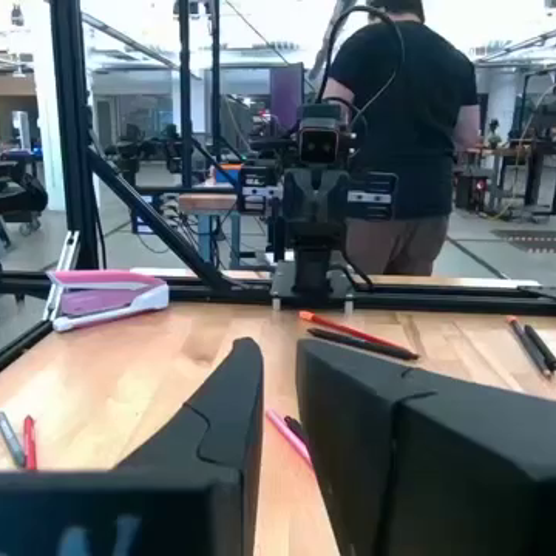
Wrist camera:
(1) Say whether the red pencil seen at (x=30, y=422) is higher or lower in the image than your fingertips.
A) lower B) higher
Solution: A) lower
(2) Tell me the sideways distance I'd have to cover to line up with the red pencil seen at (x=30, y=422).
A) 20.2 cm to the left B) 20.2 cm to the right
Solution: A) 20.2 cm to the left
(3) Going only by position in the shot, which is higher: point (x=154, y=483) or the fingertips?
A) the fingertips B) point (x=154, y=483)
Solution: A) the fingertips
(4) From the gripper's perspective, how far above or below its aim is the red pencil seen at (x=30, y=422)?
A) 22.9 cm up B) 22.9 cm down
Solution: B) 22.9 cm down
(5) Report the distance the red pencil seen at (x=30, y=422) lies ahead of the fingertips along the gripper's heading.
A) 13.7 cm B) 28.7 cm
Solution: B) 28.7 cm
